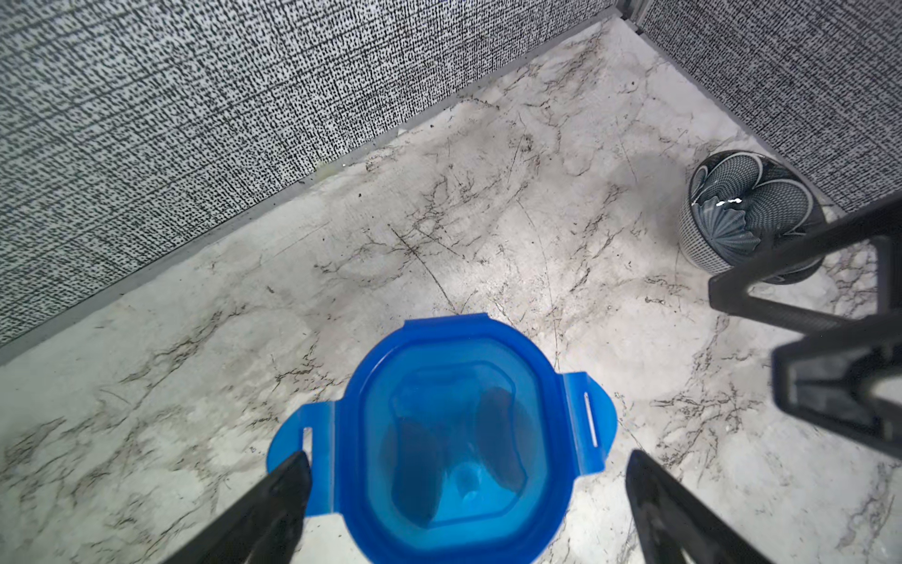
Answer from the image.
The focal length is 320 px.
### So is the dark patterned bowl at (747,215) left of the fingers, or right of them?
right

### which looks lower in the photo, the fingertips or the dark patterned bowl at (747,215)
the fingertips

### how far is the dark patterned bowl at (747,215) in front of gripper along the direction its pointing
22.5cm

